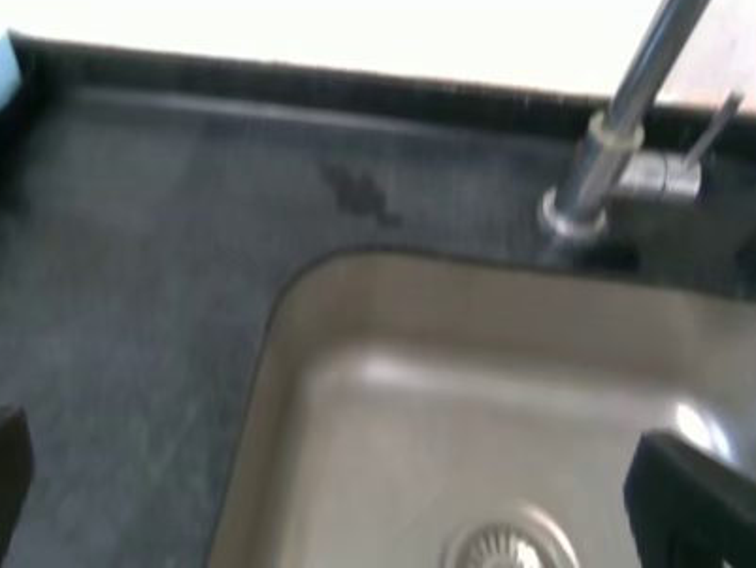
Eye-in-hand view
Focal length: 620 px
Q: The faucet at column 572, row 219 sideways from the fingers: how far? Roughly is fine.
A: Right 0.17 m
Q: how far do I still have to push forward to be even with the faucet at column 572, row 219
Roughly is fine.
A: ~0.36 m
